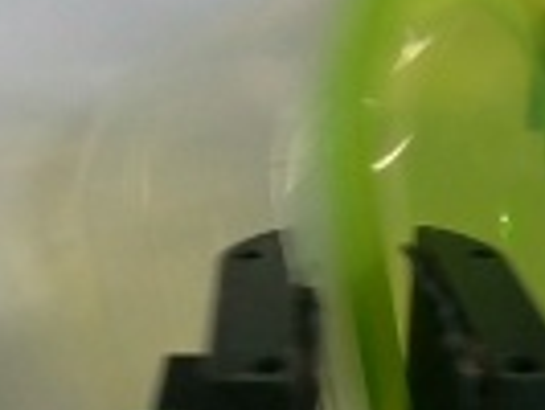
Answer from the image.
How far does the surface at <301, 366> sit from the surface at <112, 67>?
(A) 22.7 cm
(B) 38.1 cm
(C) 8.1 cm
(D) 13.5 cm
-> D
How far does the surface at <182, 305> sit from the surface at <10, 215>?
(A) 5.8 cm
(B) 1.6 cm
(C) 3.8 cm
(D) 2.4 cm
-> C
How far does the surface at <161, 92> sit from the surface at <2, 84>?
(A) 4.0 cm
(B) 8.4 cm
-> A
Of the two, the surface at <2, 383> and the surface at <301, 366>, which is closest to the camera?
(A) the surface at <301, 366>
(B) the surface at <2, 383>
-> A
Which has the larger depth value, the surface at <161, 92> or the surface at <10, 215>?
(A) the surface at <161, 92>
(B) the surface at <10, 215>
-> A
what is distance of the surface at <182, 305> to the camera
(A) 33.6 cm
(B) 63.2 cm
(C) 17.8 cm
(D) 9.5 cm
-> C
